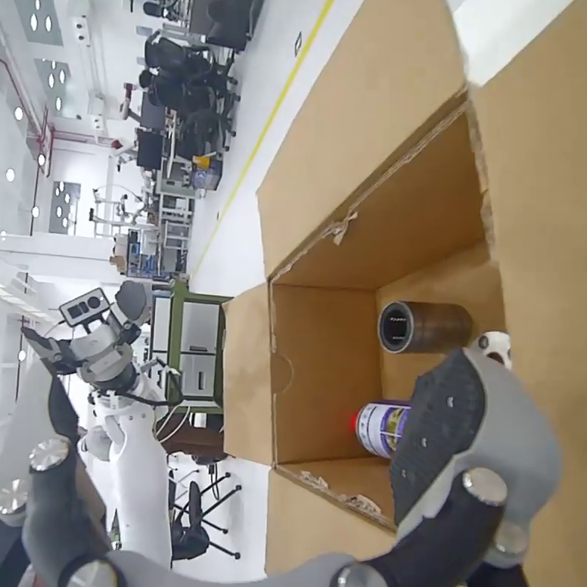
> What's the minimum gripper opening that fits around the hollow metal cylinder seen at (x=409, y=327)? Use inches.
It measures about 1.9in.
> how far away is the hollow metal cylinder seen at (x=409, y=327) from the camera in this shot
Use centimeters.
Somewhere near 33.0cm.
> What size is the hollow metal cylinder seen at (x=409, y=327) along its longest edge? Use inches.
About 3.4in.
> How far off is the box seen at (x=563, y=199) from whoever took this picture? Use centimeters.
It's 12.5cm away.
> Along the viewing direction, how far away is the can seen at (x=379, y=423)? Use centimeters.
Roughly 37.9cm.
